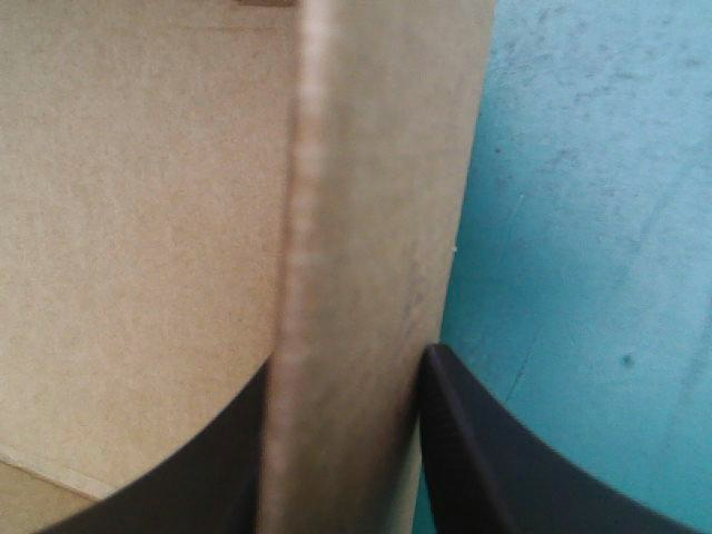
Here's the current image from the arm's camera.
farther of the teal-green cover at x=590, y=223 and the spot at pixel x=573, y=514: The teal-green cover at x=590, y=223
